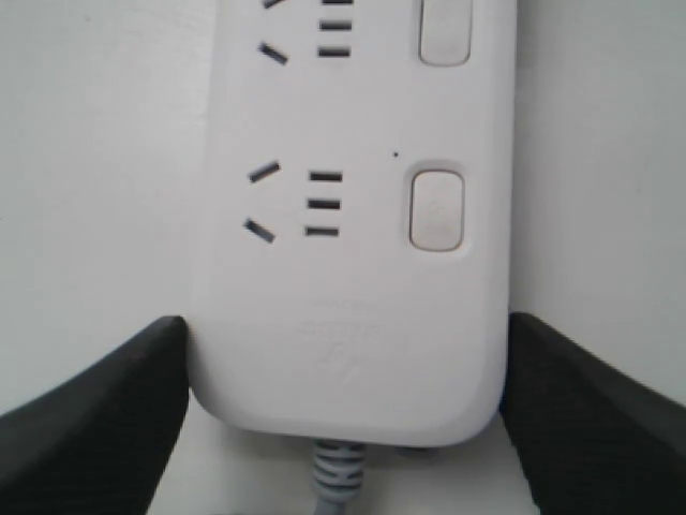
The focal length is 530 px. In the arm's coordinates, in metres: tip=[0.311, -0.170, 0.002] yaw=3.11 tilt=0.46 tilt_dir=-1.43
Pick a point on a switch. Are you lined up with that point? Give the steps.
Switch: pixel (446, 18)
Where the gripper would land: (348, 374)
Offset right in the image ≈ 0.021 m
Offset up in the image ≈ 0.081 m
Image right, in the arm's axes = (cos(yaw), sin(yaw)) = (cos(3.11), sin(3.11)) = (-1.000, 0.032)
Image up, in the arm's axes = (-sin(yaw), cos(yaw)) = (-0.032, -1.000)
Move = offset right · image right + offset up · image up = 0.021 · (-1.000, 0.032) + 0.081 · (-0.032, -1.000) = (-0.024, -0.080) m
New position = tip + move = (0.311, -0.170) + (-0.024, -0.080) = (0.287, -0.250) m
Distance to move = √((-0.024)² + (-0.080)²) = 0.084 m
Lined up (within 0.02 m)? 0.084 ≥ 0.02, so no
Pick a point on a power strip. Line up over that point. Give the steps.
Power strip: pixel (348, 311)
Where the gripper would land: (348, 374)
Offset right in the image ≈ 0.001 m
Offset up in the image ≈ 0.015 m
Image right, in the arm's axes = (cos(yaw), sin(yaw)) = (cos(3.11), sin(3.11)) = (-1.000, 0.032)
Image up, in the arm's axes = (-sin(yaw), cos(yaw)) = (-0.032, -1.000)
Move = offset right · image right + offset up · image up = 0.001 · (-1.000, 0.032) + 0.015 · (-0.032, -1.000) = (-0.001, -0.015) m
New position = tip + move = (0.311, -0.170) + (-0.001, -0.015) = (0.310, -0.185) m
Distance to move = √((-0.001)² + (-0.015)²) = 0.015 m
Lined up before moving (within 0.02 m)? 0.015 < 0.02, so yes
